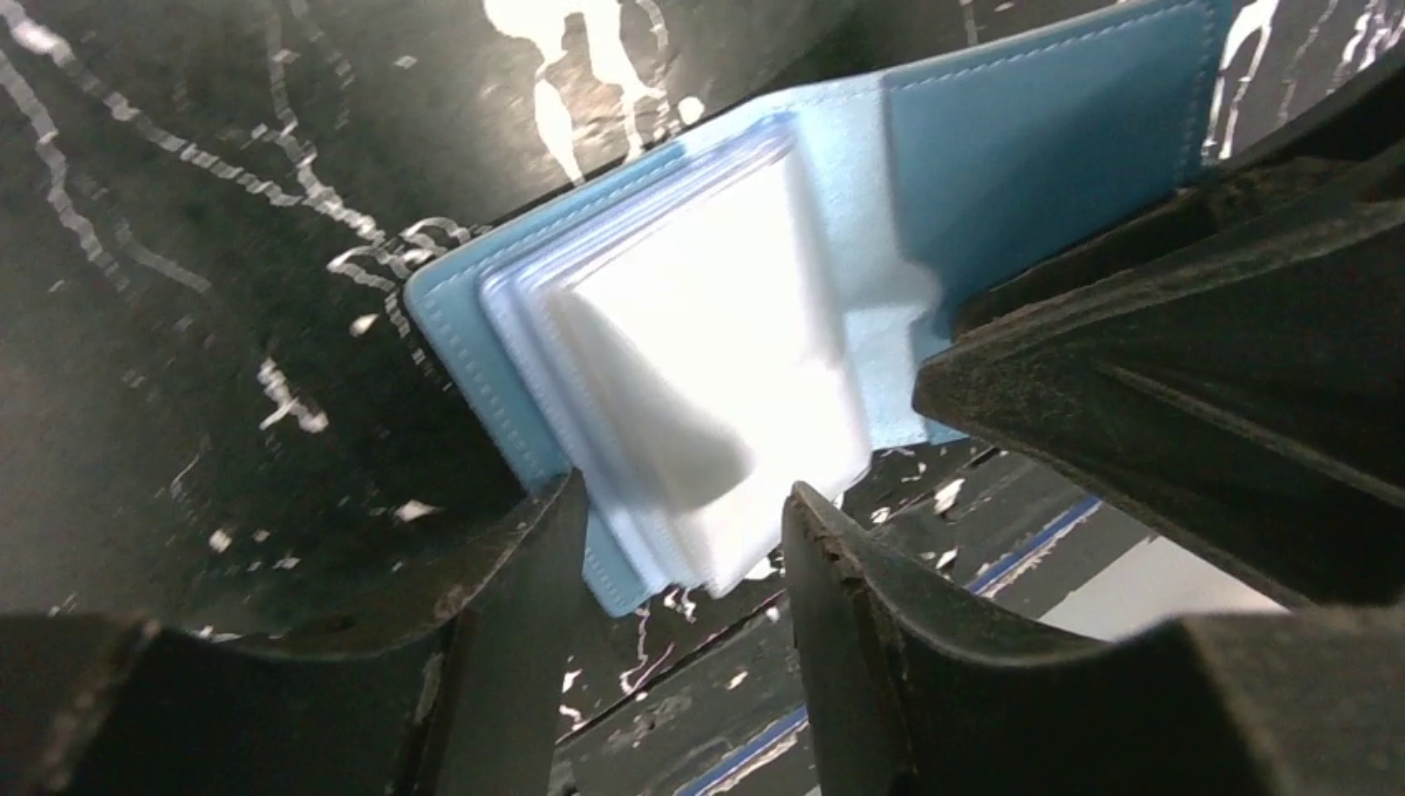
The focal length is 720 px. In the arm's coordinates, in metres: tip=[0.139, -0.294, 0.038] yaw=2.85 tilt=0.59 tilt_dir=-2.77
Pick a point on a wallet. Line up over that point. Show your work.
Wallet: pixel (685, 330)
Where the gripper would land: (663, 473)
Gap right in the picture ≈ 0.007 m
Gap up in the picture ≈ 0.031 m
Picture right, in the arm's axes = (cos(yaw), sin(yaw)) = (cos(2.85), sin(2.85)) = (-0.958, 0.287)
Picture up, in the arm's axes = (-sin(yaw), cos(yaw)) = (-0.287, -0.958)
Move = gap right × picture right + gap up × picture up = 0.007 × (-0.958, 0.287) + 0.031 × (-0.287, -0.958) = (-0.016, -0.028) m
Target = tip + move = (0.139, -0.294) + (-0.016, -0.028) = (0.123, -0.322) m
Length of the move = √((-0.016)² + (-0.028)²) = 0.032 m
Already lined up (within 0.02 m)? 0.032 ≥ 0.02, so no
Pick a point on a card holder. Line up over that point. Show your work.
Card holder: pixel (983, 153)
Where the gripper would land: (663, 473)
Gap right in the picture ≈ 0.066 m
Gap up in the picture ≈ 0.064 m
Picture right, in the arm's axes = (cos(yaw), sin(yaw)) = (cos(2.85), sin(2.85)) = (-0.958, 0.287)
Picture up, in the arm's axes = (-sin(yaw), cos(yaw)) = (-0.287, -0.958)
Move = gap right × picture right + gap up × picture up = 0.066 × (-0.958, 0.287) + 0.064 × (-0.287, -0.958) = (-0.082, -0.042) m
Target = tip + move = (0.139, -0.294) + (-0.082, -0.042) = (0.057, -0.336) m
Length of the move = √((-0.082)² + (-0.042)²) = 0.092 m
Already lined up (within 0.02 m)? 0.092 ≥ 0.02, so no
